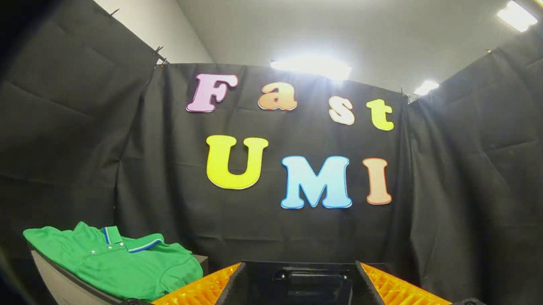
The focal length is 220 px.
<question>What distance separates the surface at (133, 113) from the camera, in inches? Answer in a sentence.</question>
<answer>The surface at (133, 113) has a depth from the camera of 42.4 in.</answer>
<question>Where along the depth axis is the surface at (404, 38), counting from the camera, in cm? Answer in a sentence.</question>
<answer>The surface at (404, 38) appears at a camera distance of 191.3 cm.</answer>
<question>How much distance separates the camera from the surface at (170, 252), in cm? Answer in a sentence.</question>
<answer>Looking through the camera, the surface at (170, 252) is about 40.6 cm away.</answer>
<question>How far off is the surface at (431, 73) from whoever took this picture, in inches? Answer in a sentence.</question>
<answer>The distance between the lens and the surface at (431, 73) is 91.3 in.</answer>
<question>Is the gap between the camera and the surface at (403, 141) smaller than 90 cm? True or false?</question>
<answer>false</answer>
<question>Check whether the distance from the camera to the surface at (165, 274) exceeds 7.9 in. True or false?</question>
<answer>true</answer>
